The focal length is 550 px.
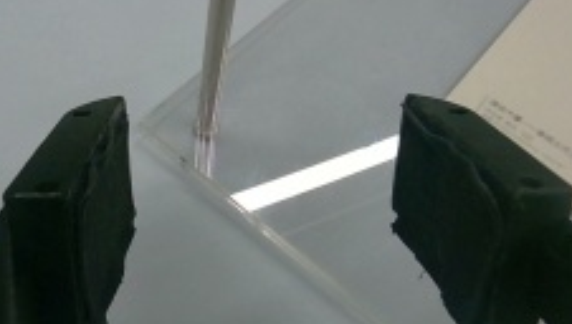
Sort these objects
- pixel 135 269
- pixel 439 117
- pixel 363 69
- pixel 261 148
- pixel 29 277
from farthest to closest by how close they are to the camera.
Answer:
pixel 363 69 > pixel 261 148 > pixel 135 269 > pixel 439 117 > pixel 29 277

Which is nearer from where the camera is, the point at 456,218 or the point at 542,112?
the point at 456,218

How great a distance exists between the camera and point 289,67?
0.190 m

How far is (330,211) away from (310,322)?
34 mm

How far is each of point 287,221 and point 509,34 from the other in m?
0.120

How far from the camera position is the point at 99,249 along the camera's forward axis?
8.3 cm

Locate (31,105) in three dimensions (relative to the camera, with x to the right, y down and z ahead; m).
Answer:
(-0.080, -0.018, 0.165)

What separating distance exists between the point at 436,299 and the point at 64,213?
11.4 cm

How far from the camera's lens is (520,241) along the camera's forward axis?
79 mm

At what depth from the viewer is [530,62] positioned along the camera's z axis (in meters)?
0.209

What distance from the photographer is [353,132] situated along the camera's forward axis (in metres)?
0.180

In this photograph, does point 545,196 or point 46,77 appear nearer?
point 545,196

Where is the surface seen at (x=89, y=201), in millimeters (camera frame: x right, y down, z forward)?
(-28, 6, 77)

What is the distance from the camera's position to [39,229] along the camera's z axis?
0.234ft

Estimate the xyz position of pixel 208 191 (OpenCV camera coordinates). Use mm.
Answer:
(-23, 9, 161)

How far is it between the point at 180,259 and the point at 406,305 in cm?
6.2

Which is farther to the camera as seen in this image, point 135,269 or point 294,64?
point 294,64

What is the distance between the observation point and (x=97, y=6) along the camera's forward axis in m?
0.191

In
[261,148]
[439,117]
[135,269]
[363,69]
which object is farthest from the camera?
[363,69]

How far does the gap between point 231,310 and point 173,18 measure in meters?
0.106

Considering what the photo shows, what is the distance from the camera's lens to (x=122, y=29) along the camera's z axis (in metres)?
0.187

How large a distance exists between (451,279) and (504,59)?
0.139 m

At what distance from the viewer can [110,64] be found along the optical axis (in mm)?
178
